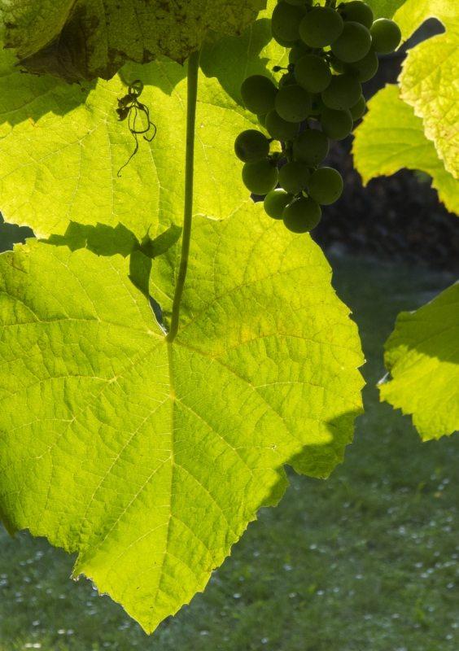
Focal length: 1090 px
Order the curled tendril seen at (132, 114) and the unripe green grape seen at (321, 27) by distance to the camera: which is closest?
unripe green grape

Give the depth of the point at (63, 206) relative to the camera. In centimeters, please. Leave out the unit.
40.0

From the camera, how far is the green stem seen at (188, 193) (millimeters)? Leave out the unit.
376

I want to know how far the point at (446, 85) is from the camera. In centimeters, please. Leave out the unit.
37.6

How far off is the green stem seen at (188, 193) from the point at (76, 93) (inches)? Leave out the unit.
2.2

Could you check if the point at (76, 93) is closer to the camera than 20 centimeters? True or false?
False

